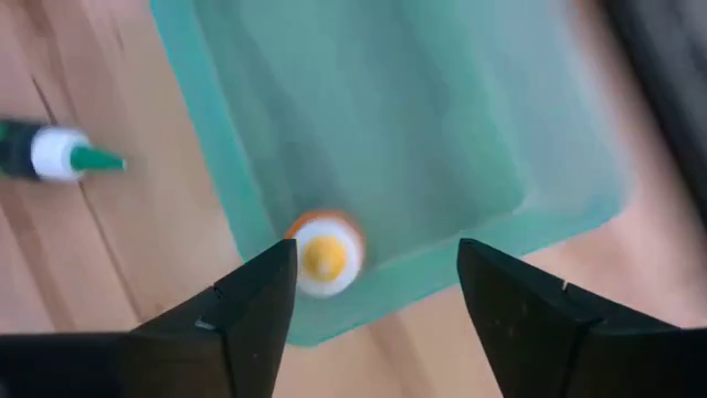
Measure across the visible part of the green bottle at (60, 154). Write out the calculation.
Physical size ≈ 2.9 cm
Endpoints: (58, 180), (64, 128)
Apparent size = √((64 − 58)² + (180 − 128)²) = 52 px
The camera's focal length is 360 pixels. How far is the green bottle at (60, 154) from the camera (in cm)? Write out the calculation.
Depth = focal length × physical size / apparent size = 360 × 2.9 / 52 = 20.1 cm
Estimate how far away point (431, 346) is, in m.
0.227
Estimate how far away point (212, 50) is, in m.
0.226
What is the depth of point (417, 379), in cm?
22.5
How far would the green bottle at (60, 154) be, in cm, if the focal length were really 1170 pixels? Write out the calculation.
Depth = focal length × physical size / apparent size = 1170 × 2.9 / 52 = 65.2 cm
